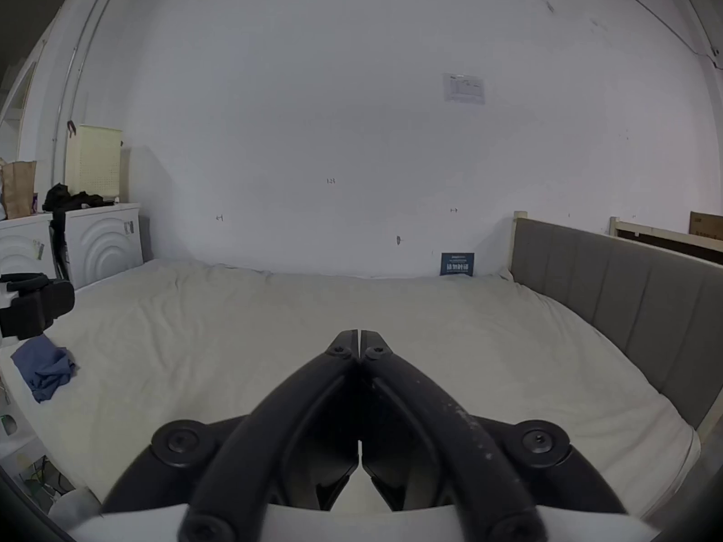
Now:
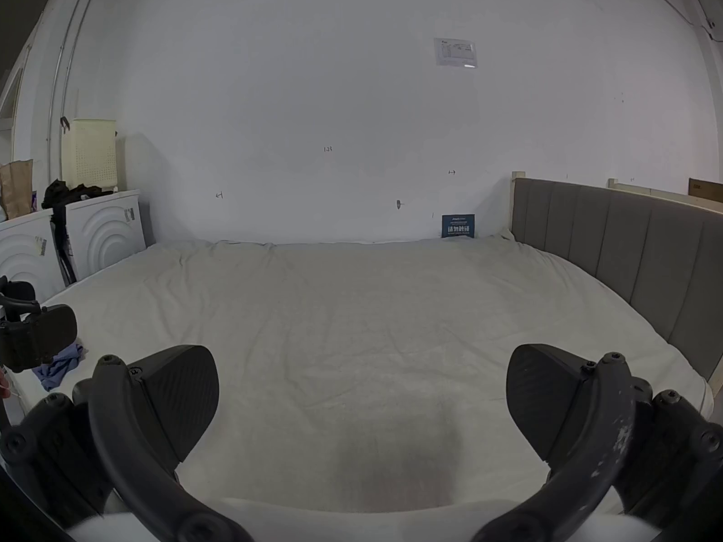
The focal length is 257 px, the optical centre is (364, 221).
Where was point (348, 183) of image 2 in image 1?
[349, 217]
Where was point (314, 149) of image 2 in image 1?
[316, 180]
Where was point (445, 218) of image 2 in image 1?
[444, 256]
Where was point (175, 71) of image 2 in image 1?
[184, 88]
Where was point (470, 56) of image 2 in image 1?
[478, 93]
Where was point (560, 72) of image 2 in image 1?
[566, 109]
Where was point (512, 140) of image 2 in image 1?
[516, 179]
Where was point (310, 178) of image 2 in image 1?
[311, 209]
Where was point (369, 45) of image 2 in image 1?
[378, 77]
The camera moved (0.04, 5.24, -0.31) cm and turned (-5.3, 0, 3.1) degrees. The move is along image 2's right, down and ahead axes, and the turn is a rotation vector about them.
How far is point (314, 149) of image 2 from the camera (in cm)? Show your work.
Match in image 1: (316, 180)
Lens distortion: small
Without the rotation = (316, 180) rotated by (5.3, 0, -3.1) degrees = (312, 158)
Parallax in y = 158 - 149 = 9 px, too small to triangulate
Estimated depth: about 123.0 cm
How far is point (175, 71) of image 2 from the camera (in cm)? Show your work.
Match in image 1: (184, 88)
Lens distortion: too large to triangulate
Estimated depth: about 115.0 cm
